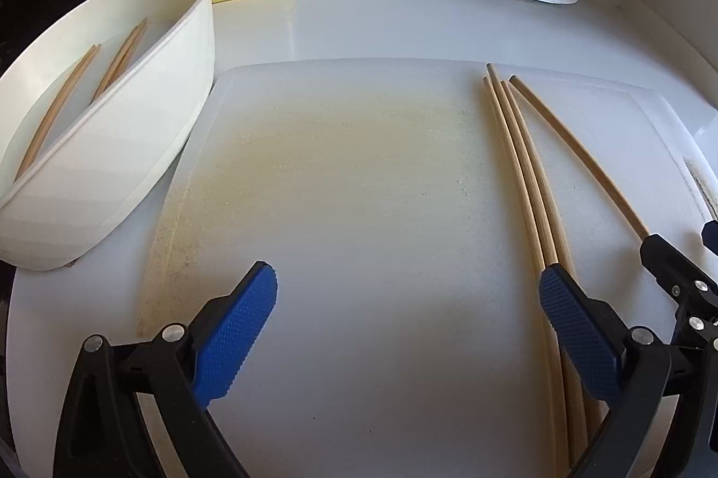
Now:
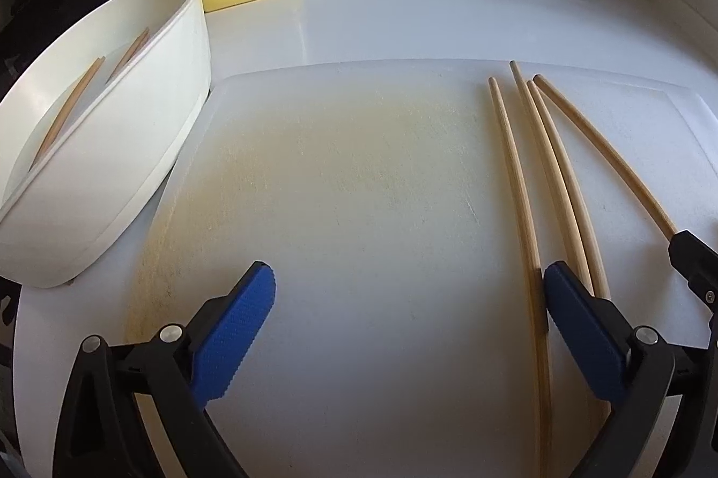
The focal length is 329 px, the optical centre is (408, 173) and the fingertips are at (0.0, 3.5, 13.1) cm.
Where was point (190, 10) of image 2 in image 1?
[203, 1]
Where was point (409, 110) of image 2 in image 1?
[401, 103]
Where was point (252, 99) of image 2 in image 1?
[257, 89]
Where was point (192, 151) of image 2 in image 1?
[201, 136]
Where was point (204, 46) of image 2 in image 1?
[211, 36]
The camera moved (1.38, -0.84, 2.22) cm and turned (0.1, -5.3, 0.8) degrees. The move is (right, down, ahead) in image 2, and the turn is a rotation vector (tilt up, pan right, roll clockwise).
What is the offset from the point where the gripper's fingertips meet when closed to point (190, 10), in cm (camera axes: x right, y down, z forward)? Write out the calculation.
In image 1: (203, 1)
Lens distortion: too large to triangulate
Depth ≈ 13.6 cm
Right of the camera ≈ -12.1 cm
Down from the camera ≈ -9.1 cm
Offset = (right, down, depth) - fingertips = (-12.1, -9.1, 13.6) - (0.0, 3.5, 13.1) = (-12.1, -12.6, 0.5) cm
Between the fingers? no
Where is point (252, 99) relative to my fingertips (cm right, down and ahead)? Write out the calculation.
In image 1: (257, 89)
Lens distortion: significant, but it mostly cancels in the depth
Corrected for the turn = (257, 89) rotated by (-0.1, 5.3, -0.8) degrees = (291, 95)
Disparity in x = 291 - 252 = 39 px
Pixels from centre = 291 - 408 = -117 px
Depth = (focal length × move right - pixels from centre × move ahead) / disparity = (329 × 1.38 - (-117) × 2.22) / 39 = (454.02 - (-259.74)) / 39 = 713.76 / 39 = 18.3 cm
Right of the camera ≈ -9.6 cm
Down from the camera ≈ -4.6 cm
Offset = (right, down, depth) - fingertips = (-9.6, -4.6, 18.3) - (0.0, 3.5, 13.1) = (-9.6, -8.1, 5.2) cm
Between the fingers? no
